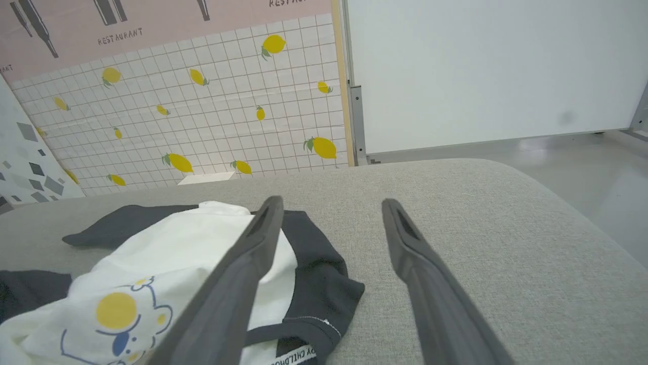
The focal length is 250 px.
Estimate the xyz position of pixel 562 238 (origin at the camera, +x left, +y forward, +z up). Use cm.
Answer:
(-24.4, 24.4, -5.8)

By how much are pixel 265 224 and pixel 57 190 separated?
155.6cm

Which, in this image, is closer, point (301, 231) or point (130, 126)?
point (301, 231)

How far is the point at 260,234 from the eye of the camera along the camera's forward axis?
86mm

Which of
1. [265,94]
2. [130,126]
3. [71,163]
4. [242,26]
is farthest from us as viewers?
[71,163]

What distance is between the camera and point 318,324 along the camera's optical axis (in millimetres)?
188

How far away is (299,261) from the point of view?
0.236 meters

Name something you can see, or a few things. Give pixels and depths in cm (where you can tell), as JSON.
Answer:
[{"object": "lemon-tiled wall", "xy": [202, 111], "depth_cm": 84.7}, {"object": "white panel", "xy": [481, 66], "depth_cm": 85.8}, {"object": "garment", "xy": [177, 248]}]

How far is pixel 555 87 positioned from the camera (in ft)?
2.848

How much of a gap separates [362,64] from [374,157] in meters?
0.374

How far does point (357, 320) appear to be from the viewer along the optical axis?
0.195 meters

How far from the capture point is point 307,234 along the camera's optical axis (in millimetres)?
266

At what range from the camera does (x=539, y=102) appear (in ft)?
2.950

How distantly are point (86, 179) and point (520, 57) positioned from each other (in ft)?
5.810

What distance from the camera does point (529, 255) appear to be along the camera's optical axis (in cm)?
22.9

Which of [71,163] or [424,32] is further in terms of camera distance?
[71,163]

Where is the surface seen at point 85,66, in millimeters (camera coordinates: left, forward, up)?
(787, 793, 384)

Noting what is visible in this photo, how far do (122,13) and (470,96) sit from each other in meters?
1.173
